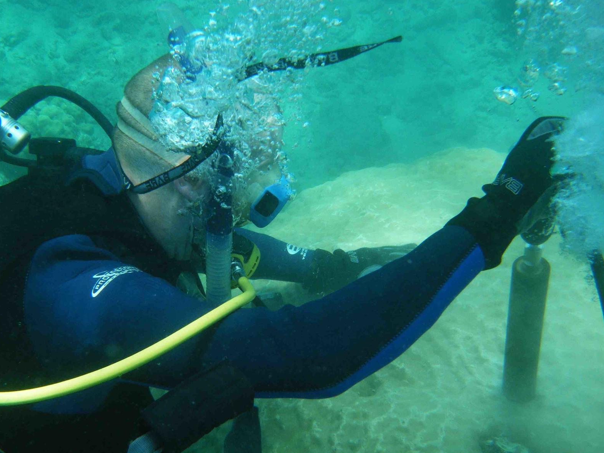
Next: the snorkel or the point at (24, 325), which is closer to the camera?
[A] the snorkel [B] the point at (24, 325)
B
Distance between the snorkel at (219, 230) and the black neoprene glove at (514, 192) please
[A] 37.0 centimeters [B] 20.1 centimeters
A
Estimate the camera's range to the black neoprene glove at (514, 192).
[A] 116.5 centimeters [B] 55.7 centimeters
B
the depth at the point at (201, 65)?
[A] 8.1 centimeters [B] 30.5 centimeters [C] 59.0 centimeters [D] 15.7 centimeters
C
What's the 3D distance the point at (531, 165) to the point at (24, 325)?
[A] 20.5 centimeters [B] 35.8 centimeters [C] 11.7 centimeters [D] 62.7 centimeters
D
